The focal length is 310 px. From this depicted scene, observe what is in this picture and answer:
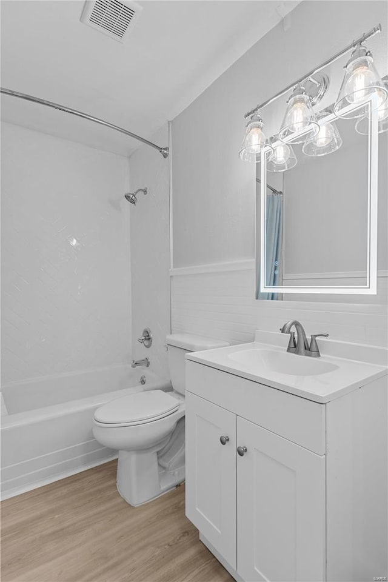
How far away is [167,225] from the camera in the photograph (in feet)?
7.88

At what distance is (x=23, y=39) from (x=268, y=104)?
1.30m

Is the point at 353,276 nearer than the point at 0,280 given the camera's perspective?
Yes

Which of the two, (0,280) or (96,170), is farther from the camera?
(96,170)

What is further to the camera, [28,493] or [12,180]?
[12,180]

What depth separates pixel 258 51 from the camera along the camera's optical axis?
1.61 metres

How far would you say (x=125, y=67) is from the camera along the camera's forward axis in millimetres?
1813

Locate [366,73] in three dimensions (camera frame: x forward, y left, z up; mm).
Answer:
(1085, -595, 751)

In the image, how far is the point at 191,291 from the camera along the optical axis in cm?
213

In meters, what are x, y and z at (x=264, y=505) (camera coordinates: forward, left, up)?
(0.99, -0.22, -0.68)

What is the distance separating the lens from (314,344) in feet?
4.06

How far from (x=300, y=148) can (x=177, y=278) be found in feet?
3.91

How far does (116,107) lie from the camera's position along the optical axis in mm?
2209

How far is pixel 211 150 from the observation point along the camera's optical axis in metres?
1.94

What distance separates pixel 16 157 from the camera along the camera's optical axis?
2432mm

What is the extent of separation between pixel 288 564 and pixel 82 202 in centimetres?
272

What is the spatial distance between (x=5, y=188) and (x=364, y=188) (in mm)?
2436

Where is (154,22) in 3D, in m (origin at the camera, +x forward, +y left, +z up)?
(1.52, 0.19, 1.30)

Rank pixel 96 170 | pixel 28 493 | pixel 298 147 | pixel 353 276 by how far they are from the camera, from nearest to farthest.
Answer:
1. pixel 353 276
2. pixel 298 147
3. pixel 28 493
4. pixel 96 170

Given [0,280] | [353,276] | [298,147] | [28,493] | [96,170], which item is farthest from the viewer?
[96,170]

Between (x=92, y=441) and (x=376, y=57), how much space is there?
7.80 ft

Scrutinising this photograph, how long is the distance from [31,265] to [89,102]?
1.28 m

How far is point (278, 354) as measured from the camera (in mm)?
1350
